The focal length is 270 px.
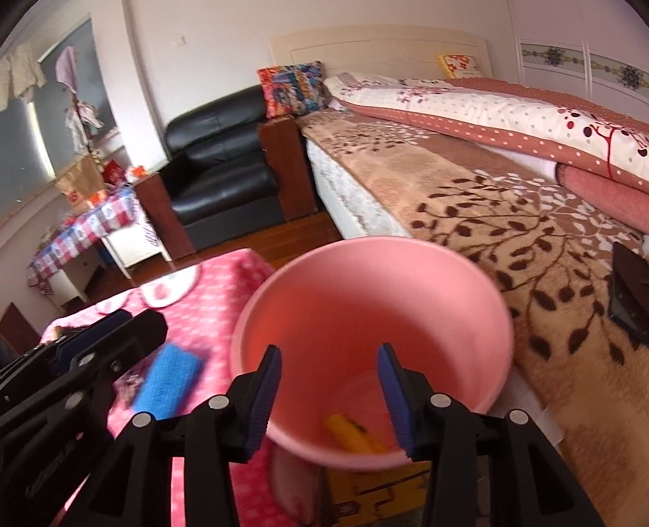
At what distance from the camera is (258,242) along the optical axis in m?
1.394

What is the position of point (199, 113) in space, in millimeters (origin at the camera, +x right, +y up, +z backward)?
(-847, 1028, -1489)

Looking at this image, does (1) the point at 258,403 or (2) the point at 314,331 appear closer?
(1) the point at 258,403

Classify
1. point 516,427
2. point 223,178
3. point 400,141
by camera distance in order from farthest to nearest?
point 223,178 > point 400,141 > point 516,427

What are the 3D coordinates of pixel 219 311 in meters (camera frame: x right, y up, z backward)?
(-0.121, -0.053, -0.291)

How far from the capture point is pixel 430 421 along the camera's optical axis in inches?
2.68

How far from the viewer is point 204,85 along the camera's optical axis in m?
1.481

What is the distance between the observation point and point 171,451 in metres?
0.058

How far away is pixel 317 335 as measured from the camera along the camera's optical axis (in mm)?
280

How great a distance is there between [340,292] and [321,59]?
1.833m

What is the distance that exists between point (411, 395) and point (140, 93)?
2224 millimetres

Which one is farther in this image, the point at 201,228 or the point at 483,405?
the point at 201,228

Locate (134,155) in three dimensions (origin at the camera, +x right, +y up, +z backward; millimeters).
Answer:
(-1423, 838, -1542)

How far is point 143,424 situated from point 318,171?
1.225 m

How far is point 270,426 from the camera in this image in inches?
5.87

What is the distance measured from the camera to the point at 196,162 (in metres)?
1.538

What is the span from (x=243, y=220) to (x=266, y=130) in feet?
1.621

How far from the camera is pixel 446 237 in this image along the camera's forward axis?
1.051 ft

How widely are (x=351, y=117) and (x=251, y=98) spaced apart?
83.0 centimetres

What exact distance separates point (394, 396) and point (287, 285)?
0.655 ft

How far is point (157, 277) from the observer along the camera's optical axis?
55.05 inches

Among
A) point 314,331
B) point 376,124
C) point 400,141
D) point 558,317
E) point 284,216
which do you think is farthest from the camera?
point 284,216

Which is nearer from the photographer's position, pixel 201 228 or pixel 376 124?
pixel 376 124
